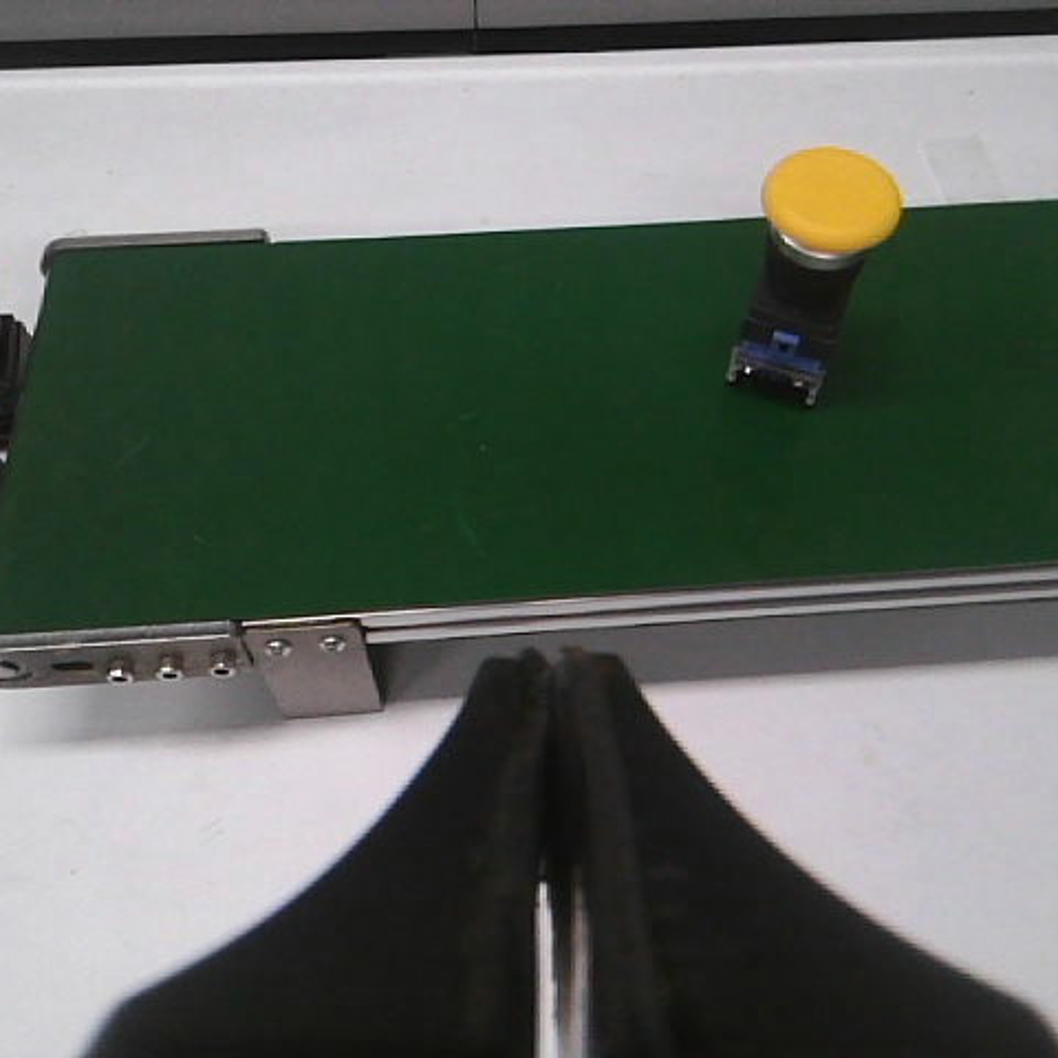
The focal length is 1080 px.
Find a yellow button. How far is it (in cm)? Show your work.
Location: (834, 199)
Opposite edges: (763, 199), (900, 199)
Span in the image = 900 − 763 = 137 px
Actual span ≈ 3.7 cm
Depth = focal length × actual span ÷ span in the image = 1080 × 3.7 ÷ 137 = 29.2 cm
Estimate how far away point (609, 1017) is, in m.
0.066
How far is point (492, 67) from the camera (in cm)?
54.6
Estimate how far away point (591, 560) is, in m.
0.320
